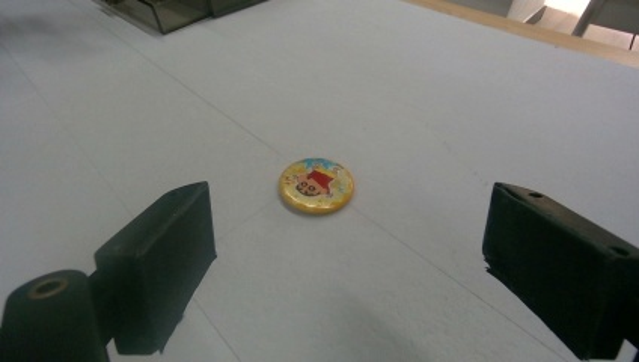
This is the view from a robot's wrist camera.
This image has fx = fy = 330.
Question: Give me the range from the camera to the spot at (550, 267). Answer in a sentence.
Answer: It's 7.2 centimetres away.

Question: From where the camera stands, is the spot at (297, 26) or the spot at (51, 73) closer? Tell me briefly.
Answer: The spot at (51, 73), by the look of it.

Question: Please tell me the depth of the spot at (353, 290) as seen from the camera. Tell me briefly.
Answer: About 15.5 centimetres from the camera.

Question: How far off is the spot at (404, 346) from whoever took this picture? Answer in a sentence.
Answer: I'd estimate 13.9 centimetres.

Question: is the spot at (461, 323) behind the spot at (169, 172) depth-wise
Reply YES or NO.
Answer: NO

Question: How far do you reckon the spot at (169, 172) is from the spot at (461, 323)? Answer in a sentence.
Answer: My estimate is 18.5 centimetres.

Question: distance the spot at (51, 73) and the spot at (404, 346)
Tell me briefly.
Answer: Estimated: 36.3 centimetres.

